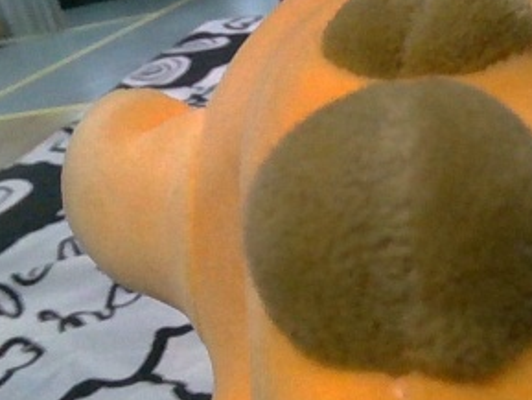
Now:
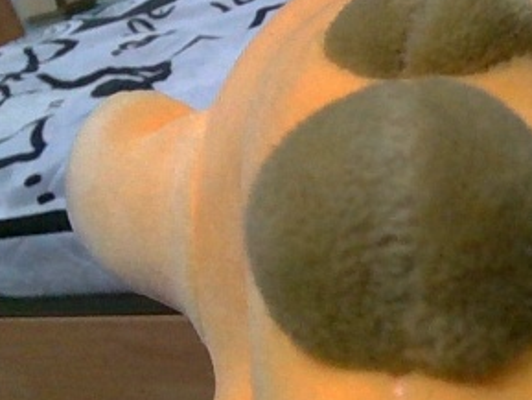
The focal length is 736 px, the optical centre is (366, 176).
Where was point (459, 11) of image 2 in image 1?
moved
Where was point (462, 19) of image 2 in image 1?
moved
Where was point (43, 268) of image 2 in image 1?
out of view
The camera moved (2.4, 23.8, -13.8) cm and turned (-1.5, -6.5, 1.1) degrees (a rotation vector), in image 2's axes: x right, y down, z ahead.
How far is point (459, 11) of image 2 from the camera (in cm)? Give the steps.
Match in image 1: it moved, so can't triangulate
Estimated depth ≈ 6.5 cm
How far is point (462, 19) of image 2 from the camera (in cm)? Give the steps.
Match in image 1: it moved, so can't triangulate
Estimated depth ≈ 6.5 cm
